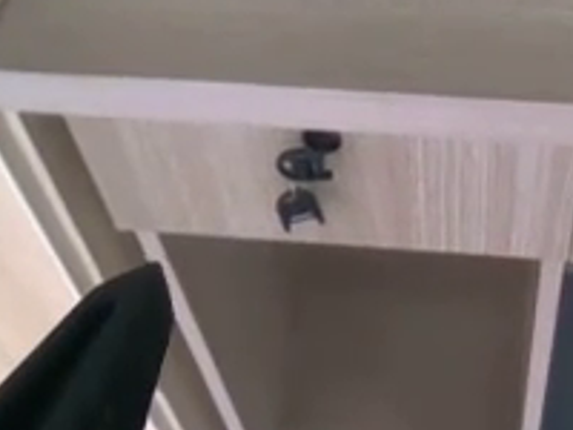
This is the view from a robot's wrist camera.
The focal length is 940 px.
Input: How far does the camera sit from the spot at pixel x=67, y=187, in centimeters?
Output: roughly 63.4 centimetres
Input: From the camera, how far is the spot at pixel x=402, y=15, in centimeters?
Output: roughly 52.5 centimetres
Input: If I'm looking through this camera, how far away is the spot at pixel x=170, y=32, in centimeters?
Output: roughly 53.7 centimetres
